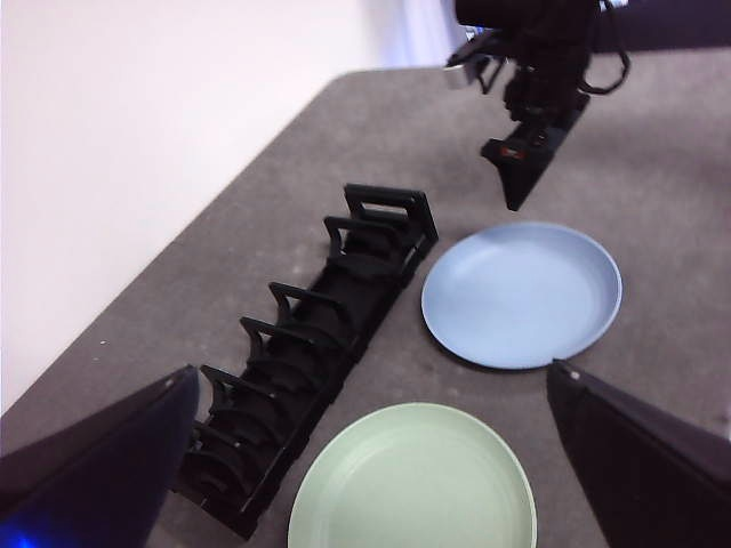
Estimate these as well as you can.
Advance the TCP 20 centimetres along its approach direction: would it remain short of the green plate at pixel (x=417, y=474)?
yes
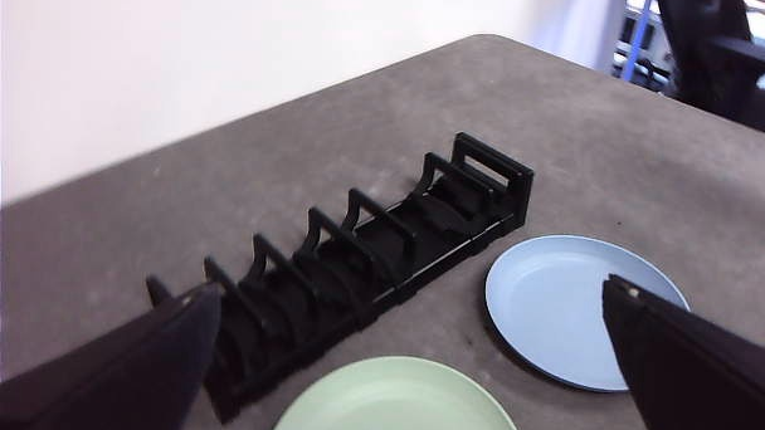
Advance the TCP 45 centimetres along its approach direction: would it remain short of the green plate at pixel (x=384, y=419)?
no
